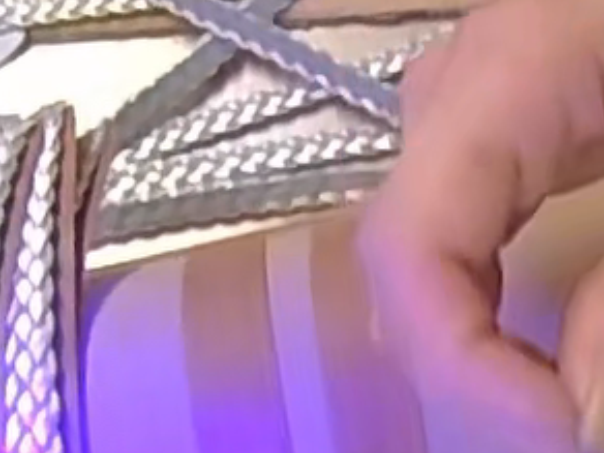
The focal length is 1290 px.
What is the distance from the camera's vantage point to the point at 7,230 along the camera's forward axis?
0.305 m

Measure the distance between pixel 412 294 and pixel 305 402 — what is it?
117mm

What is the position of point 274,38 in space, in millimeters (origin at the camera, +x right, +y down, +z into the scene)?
(-10, -66, 450)

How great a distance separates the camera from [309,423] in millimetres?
299

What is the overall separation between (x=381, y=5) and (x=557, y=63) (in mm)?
278

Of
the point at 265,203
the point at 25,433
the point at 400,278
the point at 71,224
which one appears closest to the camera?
the point at 400,278

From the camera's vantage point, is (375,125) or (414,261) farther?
(375,125)

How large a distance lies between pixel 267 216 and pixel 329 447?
14.4cm

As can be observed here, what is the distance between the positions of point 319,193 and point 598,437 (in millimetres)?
249

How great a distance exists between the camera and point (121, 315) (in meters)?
0.306

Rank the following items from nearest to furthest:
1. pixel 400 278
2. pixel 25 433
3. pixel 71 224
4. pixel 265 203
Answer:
pixel 400 278 → pixel 25 433 → pixel 71 224 → pixel 265 203

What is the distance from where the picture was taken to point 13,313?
29.1 cm

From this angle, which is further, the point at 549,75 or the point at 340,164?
the point at 340,164

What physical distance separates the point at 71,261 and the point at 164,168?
0.141 m

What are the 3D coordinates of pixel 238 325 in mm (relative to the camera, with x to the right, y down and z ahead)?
(-15, 24, 308)

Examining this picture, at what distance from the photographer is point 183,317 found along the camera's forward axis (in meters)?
0.308

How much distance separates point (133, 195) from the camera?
438mm

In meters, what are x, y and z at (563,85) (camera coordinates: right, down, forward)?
(0.041, -0.022, 0.200)

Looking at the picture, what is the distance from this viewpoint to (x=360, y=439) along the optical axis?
0.977ft

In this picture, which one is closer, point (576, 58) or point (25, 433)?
point (576, 58)

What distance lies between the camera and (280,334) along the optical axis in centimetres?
30.7

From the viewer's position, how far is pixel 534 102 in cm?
19.9

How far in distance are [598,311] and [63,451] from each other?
0.428 feet
